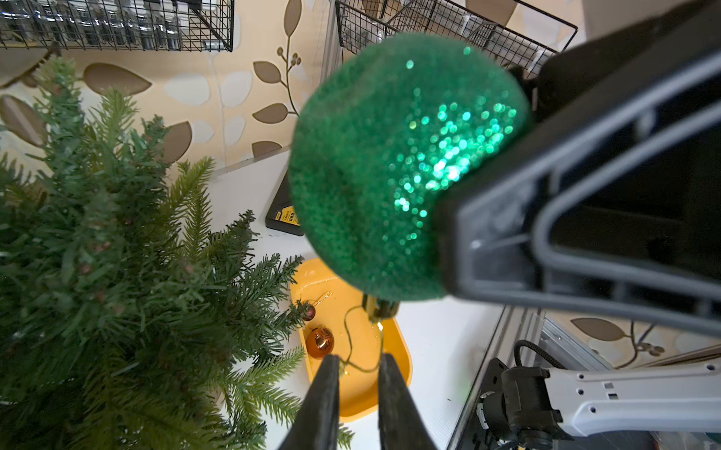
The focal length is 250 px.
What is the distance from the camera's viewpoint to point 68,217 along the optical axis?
0.379 ft

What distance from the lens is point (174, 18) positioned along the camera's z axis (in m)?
0.29

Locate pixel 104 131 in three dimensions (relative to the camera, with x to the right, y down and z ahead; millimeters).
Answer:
(-142, -49, 139)

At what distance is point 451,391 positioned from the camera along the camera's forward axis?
0.45 meters

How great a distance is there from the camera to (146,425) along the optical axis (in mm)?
129

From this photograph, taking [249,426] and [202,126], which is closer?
[249,426]

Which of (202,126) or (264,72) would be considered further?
(264,72)

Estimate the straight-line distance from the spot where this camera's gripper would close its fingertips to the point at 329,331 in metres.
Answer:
0.36

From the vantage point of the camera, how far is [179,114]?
505 mm

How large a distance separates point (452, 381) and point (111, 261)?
0.52m

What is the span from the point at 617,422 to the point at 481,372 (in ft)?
0.69

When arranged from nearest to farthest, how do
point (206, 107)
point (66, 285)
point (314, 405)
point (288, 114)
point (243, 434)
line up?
point (314, 405) < point (66, 285) < point (243, 434) < point (206, 107) < point (288, 114)

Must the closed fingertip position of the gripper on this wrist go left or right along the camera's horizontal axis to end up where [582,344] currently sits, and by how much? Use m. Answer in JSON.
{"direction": "right", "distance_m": 0.527}

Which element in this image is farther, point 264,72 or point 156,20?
point 264,72

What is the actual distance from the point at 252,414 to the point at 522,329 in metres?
0.59

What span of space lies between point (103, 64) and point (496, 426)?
31.96 inches

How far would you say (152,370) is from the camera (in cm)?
14.1

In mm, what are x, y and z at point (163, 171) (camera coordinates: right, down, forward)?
(-106, -27, 136)

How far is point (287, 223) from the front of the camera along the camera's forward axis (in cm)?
56.2

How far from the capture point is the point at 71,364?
138 mm

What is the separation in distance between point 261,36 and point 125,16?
32.9 centimetres

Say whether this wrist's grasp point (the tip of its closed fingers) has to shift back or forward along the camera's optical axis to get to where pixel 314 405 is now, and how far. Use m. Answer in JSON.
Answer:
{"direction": "back", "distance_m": 0.026}

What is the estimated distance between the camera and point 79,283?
0.307 ft

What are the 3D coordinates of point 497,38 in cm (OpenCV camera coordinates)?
(24.0, -30.7, 43.9)

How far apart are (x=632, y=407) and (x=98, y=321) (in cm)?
48.4

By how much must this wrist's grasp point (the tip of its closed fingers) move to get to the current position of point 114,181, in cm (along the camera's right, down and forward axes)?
(-12.1, -7.0, 2.8)

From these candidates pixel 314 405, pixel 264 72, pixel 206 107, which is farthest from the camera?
pixel 264 72
